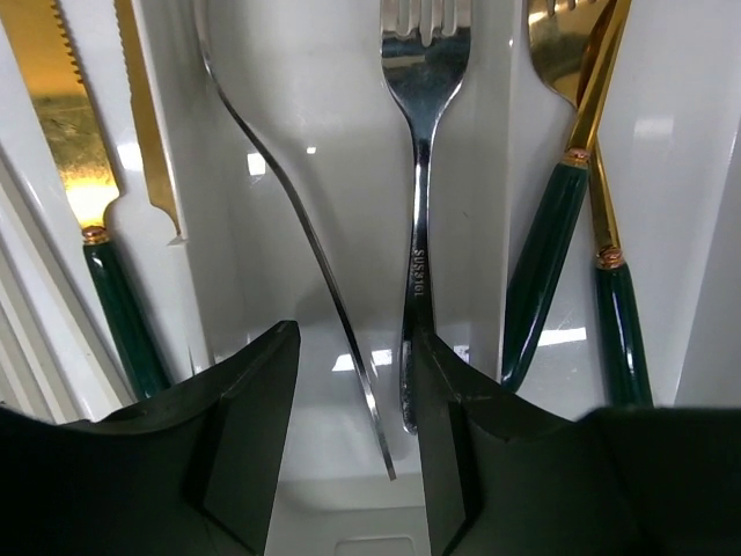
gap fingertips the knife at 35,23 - 12.6 centimetres.
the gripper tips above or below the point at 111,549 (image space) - Above.
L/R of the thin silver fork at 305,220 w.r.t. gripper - Left.
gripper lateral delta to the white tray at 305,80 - Left by 1.3 centimetres.
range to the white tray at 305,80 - 12.9 centimetres.
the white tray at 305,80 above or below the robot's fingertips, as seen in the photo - Above.
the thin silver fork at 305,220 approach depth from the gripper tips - 2.4 centimetres.
